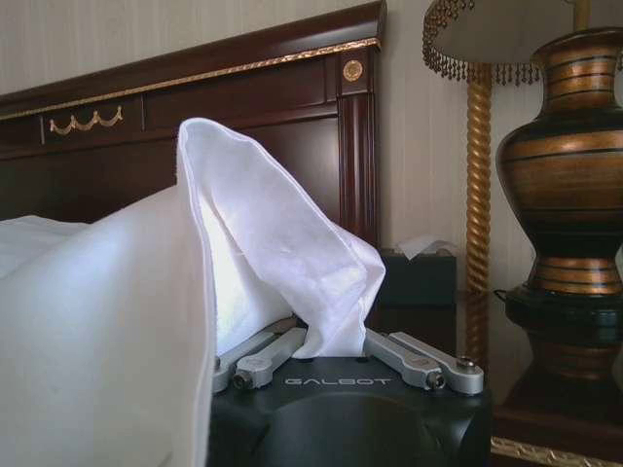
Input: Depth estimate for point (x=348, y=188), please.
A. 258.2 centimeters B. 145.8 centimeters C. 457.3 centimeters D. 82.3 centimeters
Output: D. 82.3 centimeters
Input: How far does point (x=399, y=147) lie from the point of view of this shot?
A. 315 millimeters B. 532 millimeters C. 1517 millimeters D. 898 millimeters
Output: D. 898 millimeters
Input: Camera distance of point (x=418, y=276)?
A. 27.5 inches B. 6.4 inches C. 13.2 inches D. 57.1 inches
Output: A. 27.5 inches
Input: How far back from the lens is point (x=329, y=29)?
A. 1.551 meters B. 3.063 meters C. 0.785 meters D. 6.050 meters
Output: C. 0.785 meters
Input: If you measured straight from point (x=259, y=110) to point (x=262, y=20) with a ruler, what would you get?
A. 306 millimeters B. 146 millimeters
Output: A. 306 millimeters
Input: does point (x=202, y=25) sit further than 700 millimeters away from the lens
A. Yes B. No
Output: A. Yes
